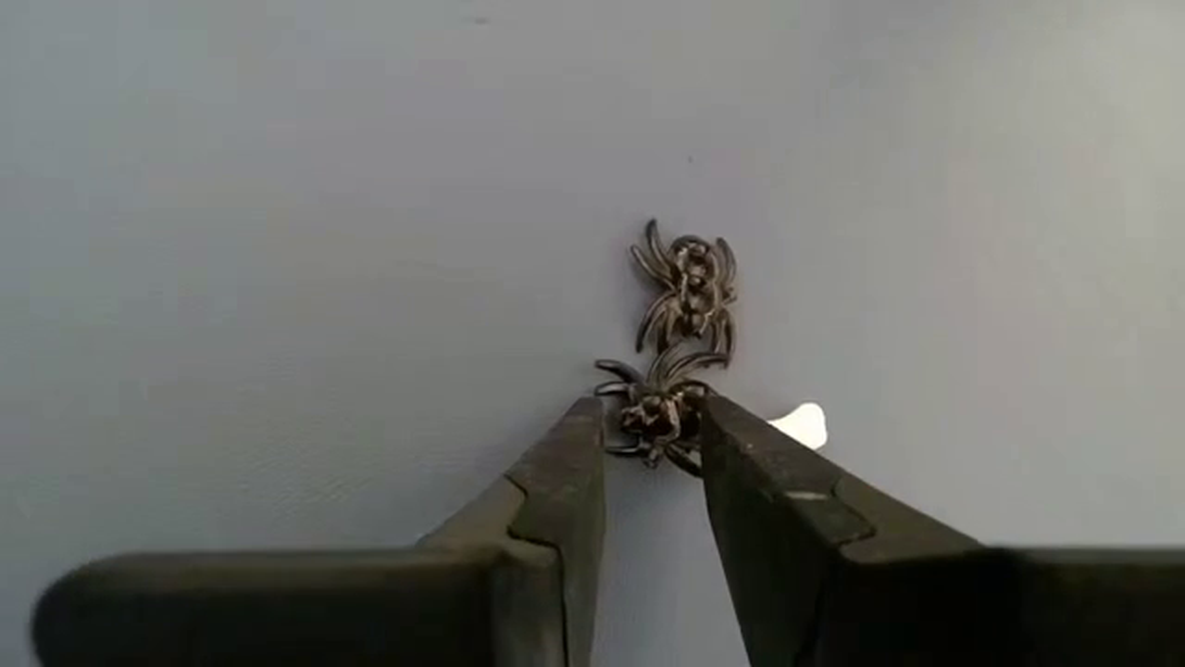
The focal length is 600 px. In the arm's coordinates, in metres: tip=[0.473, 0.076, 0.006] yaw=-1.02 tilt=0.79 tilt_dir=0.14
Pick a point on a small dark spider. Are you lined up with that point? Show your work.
Small dark spider: at (660, 417)
Going straight down, the gripper lands at: (644, 437)
Offset right in the image: about 0.003 m
Offset up in the image: about 0.003 m
Image right, in the arm's axes = (cos(yaw), sin(yaw)) = (cos(-1.02), sin(-1.02)) = (0.523, -0.852)
Image up, in the arm's axes = (-sin(yaw), cos(yaw)) = (0.852, 0.523)
Move = offset right * image right + offset up * image up = 0.003 * (0.523, -0.852) + 0.003 * (0.852, 0.523) = (0.004, -0.001) m
Goal = tip + move = (0.473, 0.076) + (0.004, -0.001) = (0.477, 0.075) m
Length of the move = sqrt(0.004^2 + (-0.001)^2) = 0.004 m
Lined up (within 0.02 m)? 0.004 < 0.02, so yes
